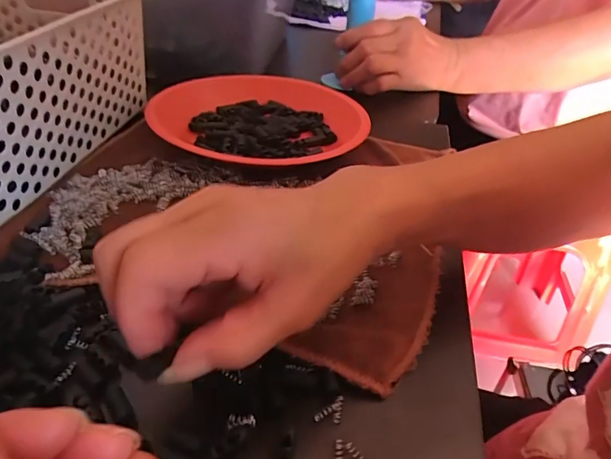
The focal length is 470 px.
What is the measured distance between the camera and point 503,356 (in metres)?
1.072

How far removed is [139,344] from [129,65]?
344 mm

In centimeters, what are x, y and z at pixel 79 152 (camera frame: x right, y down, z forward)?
(-18.6, -6.3, 39.7)

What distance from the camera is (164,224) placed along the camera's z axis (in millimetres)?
191

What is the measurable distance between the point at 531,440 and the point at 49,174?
0.409 m

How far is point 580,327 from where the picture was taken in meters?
1.075

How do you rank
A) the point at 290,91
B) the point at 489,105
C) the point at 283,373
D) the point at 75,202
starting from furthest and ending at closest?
the point at 489,105 > the point at 290,91 > the point at 75,202 > the point at 283,373

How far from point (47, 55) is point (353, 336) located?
0.926 ft

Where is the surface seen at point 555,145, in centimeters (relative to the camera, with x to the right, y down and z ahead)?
(15.8, -5.3, 29.5)

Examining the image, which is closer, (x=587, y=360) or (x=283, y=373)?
(x=283, y=373)

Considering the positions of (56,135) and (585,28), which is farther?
(585,28)

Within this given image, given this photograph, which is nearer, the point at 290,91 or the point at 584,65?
the point at 290,91

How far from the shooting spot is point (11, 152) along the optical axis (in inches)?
12.58

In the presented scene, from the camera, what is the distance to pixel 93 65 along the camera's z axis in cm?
39.2

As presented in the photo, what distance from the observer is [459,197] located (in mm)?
250

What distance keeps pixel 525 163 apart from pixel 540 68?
37.2 cm

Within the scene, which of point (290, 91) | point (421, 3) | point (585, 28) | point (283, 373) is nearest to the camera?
point (283, 373)

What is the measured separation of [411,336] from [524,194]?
10.5cm

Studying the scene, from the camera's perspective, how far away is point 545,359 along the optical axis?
1058 mm

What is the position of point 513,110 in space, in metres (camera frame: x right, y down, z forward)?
(0.368, -0.210, 0.830)

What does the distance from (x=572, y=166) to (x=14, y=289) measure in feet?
1.095

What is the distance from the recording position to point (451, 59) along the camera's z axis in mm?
571

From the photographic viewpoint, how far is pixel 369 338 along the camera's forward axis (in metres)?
0.265
